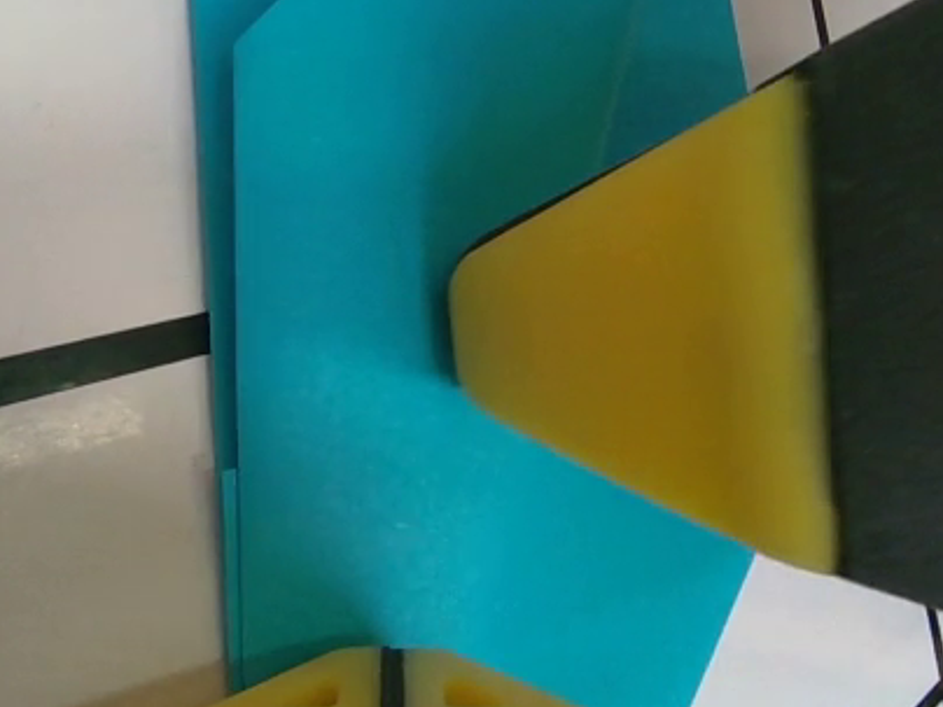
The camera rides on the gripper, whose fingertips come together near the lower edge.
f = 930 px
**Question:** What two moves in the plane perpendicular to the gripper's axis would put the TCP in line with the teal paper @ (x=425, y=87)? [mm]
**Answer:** 4 millimeters to the right, 54 millimeters up.

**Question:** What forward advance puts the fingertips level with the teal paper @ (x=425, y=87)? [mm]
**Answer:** 36 millimeters.

